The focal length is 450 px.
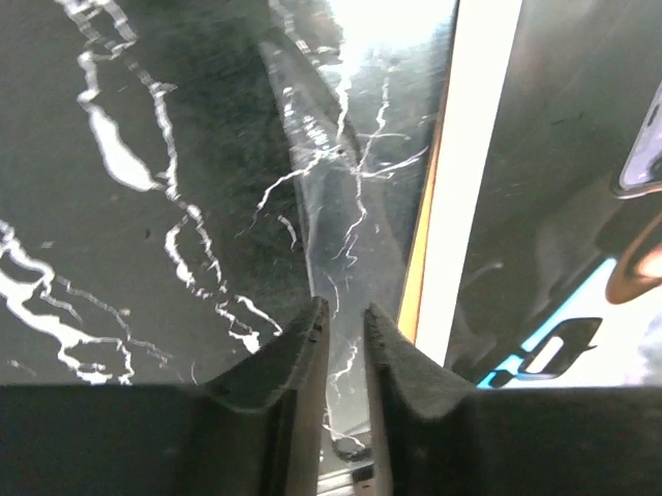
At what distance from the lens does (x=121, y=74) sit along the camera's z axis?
0.358 ft

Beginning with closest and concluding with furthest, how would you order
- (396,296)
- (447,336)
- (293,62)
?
(293,62)
(396,296)
(447,336)

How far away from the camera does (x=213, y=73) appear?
113 mm

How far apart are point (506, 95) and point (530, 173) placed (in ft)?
0.114

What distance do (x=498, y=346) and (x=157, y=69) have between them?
20.1 centimetres

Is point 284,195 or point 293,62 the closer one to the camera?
point 293,62

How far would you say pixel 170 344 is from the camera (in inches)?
7.20

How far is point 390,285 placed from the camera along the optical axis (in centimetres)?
18.5

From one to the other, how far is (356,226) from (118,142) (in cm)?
7.8

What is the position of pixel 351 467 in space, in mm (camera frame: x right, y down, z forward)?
(15, 161, 324)

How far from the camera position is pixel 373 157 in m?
0.140

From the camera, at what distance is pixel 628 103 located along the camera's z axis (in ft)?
0.467

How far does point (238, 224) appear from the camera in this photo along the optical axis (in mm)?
148

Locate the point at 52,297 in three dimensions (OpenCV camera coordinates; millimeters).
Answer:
(-93, 16, 152)

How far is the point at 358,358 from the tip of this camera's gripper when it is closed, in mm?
79

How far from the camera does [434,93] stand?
12.8 centimetres

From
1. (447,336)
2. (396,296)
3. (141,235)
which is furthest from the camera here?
(447,336)

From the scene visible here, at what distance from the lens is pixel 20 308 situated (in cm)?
15.3

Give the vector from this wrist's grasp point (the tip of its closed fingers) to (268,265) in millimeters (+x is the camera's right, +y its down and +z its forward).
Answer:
(-27, -13, 14)

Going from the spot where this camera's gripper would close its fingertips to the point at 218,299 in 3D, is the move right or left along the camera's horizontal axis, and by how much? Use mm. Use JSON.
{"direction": "left", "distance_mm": 47}

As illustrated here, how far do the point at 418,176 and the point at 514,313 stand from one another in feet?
0.343

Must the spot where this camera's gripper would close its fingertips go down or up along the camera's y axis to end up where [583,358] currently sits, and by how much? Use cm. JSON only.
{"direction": "down", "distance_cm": 4.5}

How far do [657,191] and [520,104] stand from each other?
0.274 feet

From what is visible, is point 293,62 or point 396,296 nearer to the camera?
point 293,62

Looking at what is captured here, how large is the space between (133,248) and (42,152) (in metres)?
0.039

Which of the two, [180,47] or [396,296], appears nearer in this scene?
[180,47]

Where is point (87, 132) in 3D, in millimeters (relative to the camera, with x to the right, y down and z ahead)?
(-62, -30, 117)
